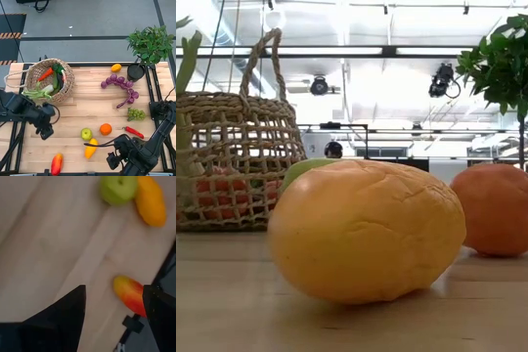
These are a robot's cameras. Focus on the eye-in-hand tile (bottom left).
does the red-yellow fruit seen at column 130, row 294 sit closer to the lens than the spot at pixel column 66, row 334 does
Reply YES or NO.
NO
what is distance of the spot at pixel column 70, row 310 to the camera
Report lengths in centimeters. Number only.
6.9
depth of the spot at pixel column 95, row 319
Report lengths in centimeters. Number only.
36.9
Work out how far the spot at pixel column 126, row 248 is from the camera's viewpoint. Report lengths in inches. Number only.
14.5
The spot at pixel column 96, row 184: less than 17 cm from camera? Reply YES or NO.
NO
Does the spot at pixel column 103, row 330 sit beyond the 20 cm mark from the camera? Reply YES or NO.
YES
